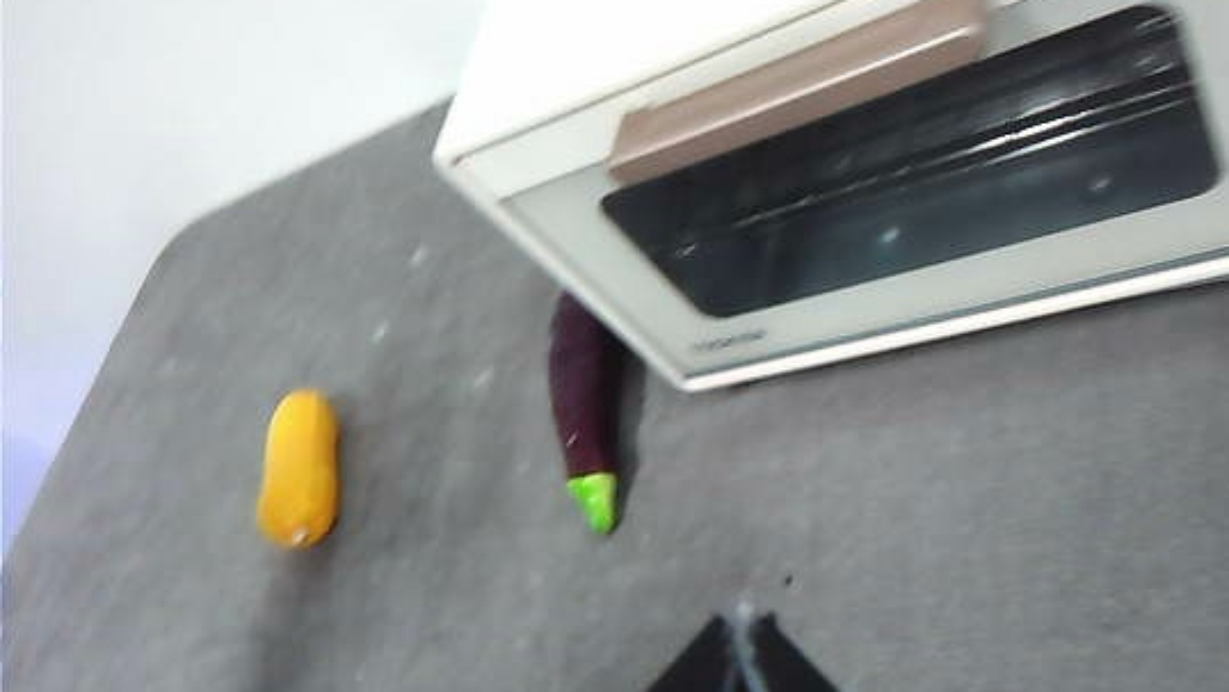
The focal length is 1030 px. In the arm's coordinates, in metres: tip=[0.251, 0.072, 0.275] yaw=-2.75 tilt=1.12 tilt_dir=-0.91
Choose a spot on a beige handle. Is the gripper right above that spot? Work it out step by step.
Beige handle: at (926, 37)
Spot straight below the gripper: below the image
Offset right in the image ≈ 0.027 m
Offset up in the image ≈ 0.212 m
Image right, in the arm's axes = (cos(yaw), sin(yaw)) = (cos(-2.75), sin(-2.75)) = (-0.924, -0.382)
Image up, in the arm's axes = (-sin(yaw), cos(yaw)) = (0.382, -0.924)
Move = offset right * image right + offset up * image up = 0.027 * (-0.924, -0.382) + 0.212 * (0.382, -0.924) = (0.056, -0.206) m
Goal = tip + move = (0.251, 0.072) + (0.056, -0.206) = (0.307, -0.134) m
Length of the move = sqrt(0.056^2 + (-0.206)^2) = 0.213 m
Lined up (within 0.02 m)? 0.213 >= 0.02, so no
